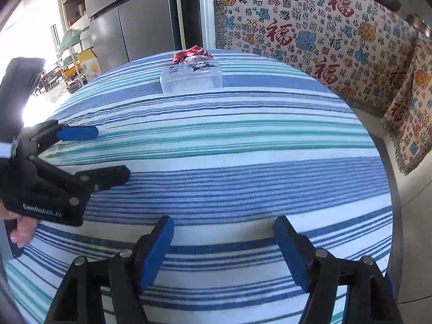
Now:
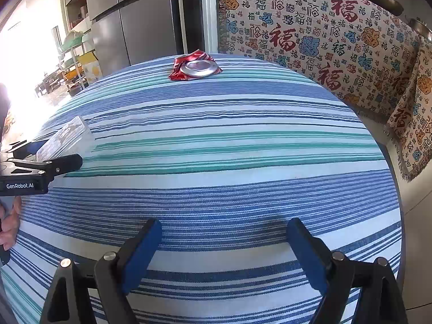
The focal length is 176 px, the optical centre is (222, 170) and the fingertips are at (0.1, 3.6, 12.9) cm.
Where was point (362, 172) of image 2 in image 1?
[352, 158]
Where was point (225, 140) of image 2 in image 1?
[220, 128]
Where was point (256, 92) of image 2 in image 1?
[251, 85]
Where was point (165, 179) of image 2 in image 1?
[165, 163]
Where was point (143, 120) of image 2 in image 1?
[144, 111]
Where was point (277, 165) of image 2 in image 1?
[268, 149]
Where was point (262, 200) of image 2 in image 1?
[254, 180]
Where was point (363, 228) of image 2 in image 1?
[352, 209]
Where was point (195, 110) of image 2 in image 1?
[193, 101]
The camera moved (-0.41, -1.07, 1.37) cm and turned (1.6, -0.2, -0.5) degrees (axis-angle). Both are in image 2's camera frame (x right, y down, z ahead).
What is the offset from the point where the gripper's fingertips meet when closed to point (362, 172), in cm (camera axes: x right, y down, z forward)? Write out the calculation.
Same point in image 1: (352, 158)
Lens distortion: too large to triangulate
Estimated depth ≈ 14.9 cm
Right of the camera ≈ 15.5 cm
Down from the camera ≈ 0.2 cm
Offset = (right, down, depth) - fingertips = (15.5, 0.2, 14.9) - (0.1, 3.6, 12.9) = (15.4, -3.4, 2.0) cm
Between the fingers? no
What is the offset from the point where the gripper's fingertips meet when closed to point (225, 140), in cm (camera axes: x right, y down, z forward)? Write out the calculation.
Same point in image 1: (220, 128)
Lens distortion: small
With the camera's turn undone = (220, 128) rotated by (-1.6, 0.2, 0.5) degrees = (221, 133)
Shift in y = 133 - 140 = -7 px, too small to triangulate
Estimated depth ≈ 17.6 cm
Right of the camera = (x - centre x) × depth / focal length = (225 - 222) × 17.6 / 176 = 0.3 cm
Down from the camera = (y - centre y) × depth / focal length = (140 - 170) × 17.6 / 176 = -3.0 cm
Offset = (right, down, depth) - fingertips = (0.3, -3.0, 17.6) - (0.1, 3.6, 12.9) = (0.2, -6.6, 4.7) cm
Between the fingers? no
